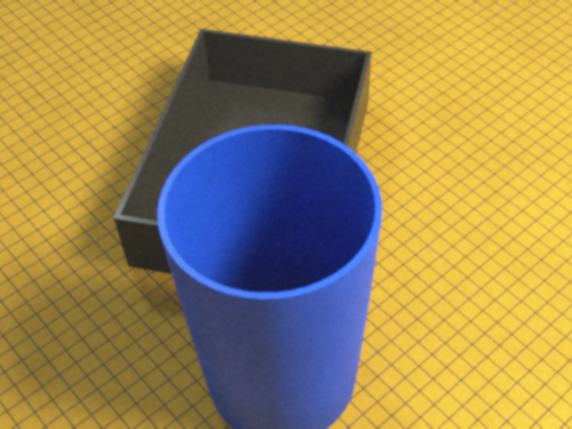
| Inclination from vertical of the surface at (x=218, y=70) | 0 deg |
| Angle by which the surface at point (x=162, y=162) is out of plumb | 0 deg |
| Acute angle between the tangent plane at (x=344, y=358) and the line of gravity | 3 deg |
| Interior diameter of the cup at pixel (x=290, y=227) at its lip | 8.8 cm |
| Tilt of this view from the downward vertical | 39 deg |
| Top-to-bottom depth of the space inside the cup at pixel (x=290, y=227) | 14.4 cm |
